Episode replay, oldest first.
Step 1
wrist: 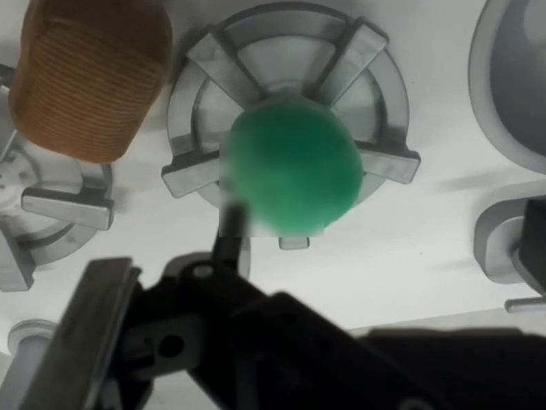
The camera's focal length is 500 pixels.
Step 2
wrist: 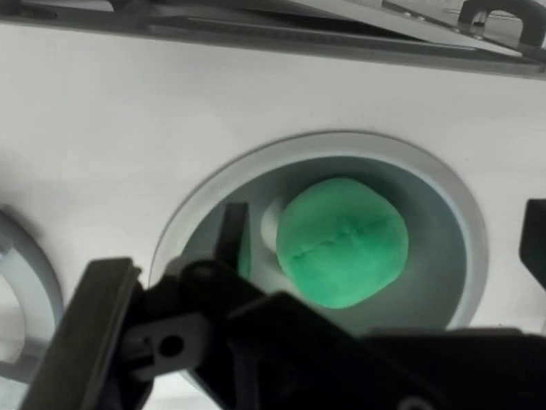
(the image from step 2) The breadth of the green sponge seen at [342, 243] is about 56 millimeters.
